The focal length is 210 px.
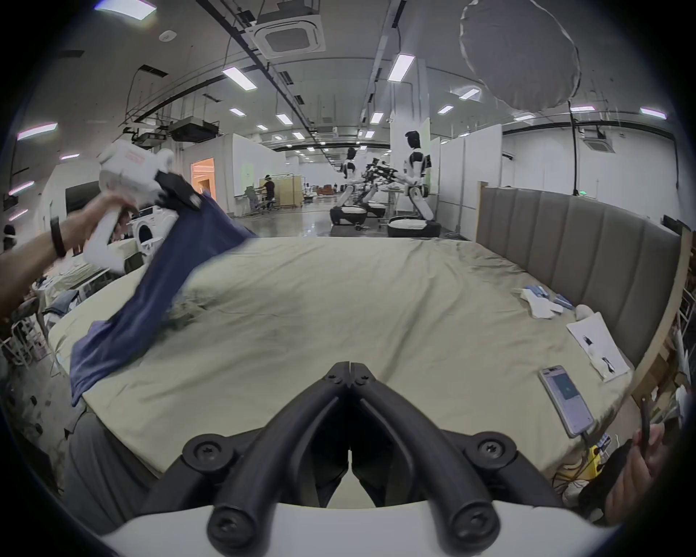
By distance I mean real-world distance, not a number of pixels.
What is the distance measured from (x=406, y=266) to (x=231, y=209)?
296.30 inches

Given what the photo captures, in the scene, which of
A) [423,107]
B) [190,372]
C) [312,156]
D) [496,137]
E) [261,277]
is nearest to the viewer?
[190,372]

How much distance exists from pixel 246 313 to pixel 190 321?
14.5 centimetres

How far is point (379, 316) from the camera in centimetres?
43.7

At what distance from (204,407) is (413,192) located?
2.800 meters

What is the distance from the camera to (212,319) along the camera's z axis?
0.403 metres

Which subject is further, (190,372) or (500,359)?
(500,359)

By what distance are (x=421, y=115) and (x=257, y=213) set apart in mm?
6235

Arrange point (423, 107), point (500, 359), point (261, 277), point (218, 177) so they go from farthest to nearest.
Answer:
point (218, 177) → point (423, 107) → point (261, 277) → point (500, 359)

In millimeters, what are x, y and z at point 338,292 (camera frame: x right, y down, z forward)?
(-23, 35, 533)

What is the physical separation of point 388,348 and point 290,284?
0.346 m

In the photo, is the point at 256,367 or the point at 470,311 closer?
the point at 256,367

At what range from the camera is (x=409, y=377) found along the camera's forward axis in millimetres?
284

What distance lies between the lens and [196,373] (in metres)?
0.261

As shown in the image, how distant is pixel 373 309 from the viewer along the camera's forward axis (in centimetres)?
45.8

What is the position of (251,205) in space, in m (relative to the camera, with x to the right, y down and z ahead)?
(-3.331, -2.564, 6.398)

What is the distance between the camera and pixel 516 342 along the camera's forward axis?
0.323 m

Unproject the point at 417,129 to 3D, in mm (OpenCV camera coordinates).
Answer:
(2049, -4385, 4822)

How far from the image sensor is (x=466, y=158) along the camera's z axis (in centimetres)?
259.2

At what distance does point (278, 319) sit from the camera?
1.375 feet

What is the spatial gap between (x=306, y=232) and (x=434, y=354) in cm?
381.0

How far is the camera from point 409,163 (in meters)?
2.289
